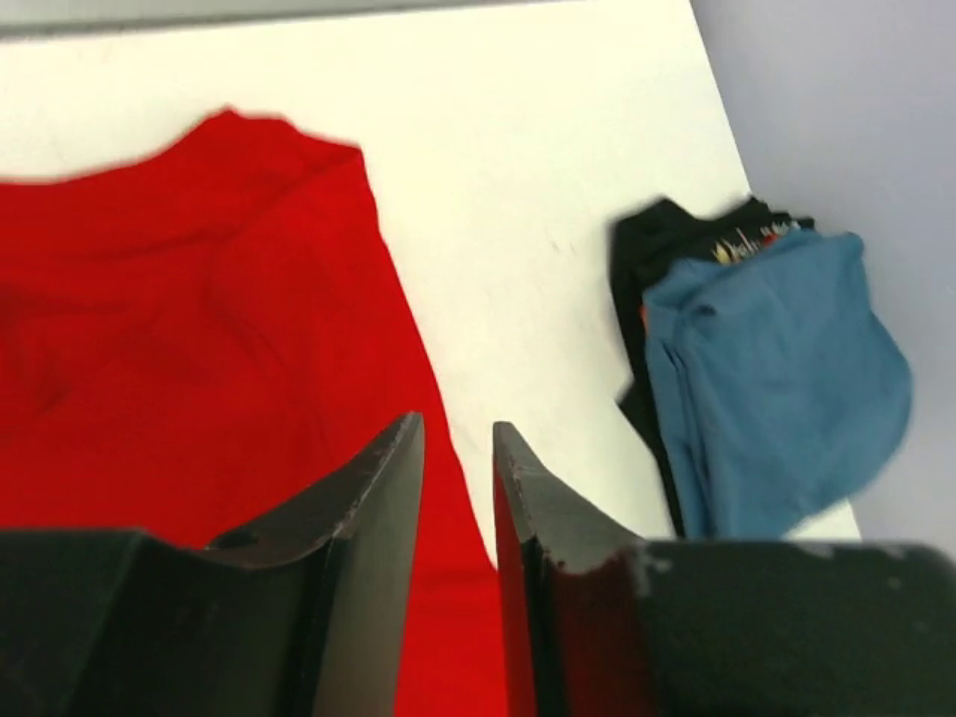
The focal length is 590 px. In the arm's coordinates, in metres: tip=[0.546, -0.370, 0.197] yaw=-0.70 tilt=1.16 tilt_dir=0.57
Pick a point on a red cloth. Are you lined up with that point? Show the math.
Red cloth: pixel (211, 342)
Spot straight below the gripper: (277, 448)
Offset right in the image ≈ -0.034 m
Offset up in the image ≈ 0.046 m
Image right, in the arm's axes = (cos(yaw), sin(yaw)) = (cos(-0.70), sin(-0.70)) = (0.765, -0.644)
Image up, in the arm's axes = (-sin(yaw), cos(yaw)) = (0.644, 0.765)
Move = offset right · image right + offset up · image up = -0.034 · (0.765, -0.644) + 0.046 · (0.644, 0.765) = (0.004, 0.057) m
New position = tip + move = (0.546, -0.370) + (0.004, 0.057) = (0.550, -0.313) m
Distance to move = √(0.004² + 0.057²) = 0.057 m
Lined up (within 0.02 m)? 0.057 ≥ 0.02, so no
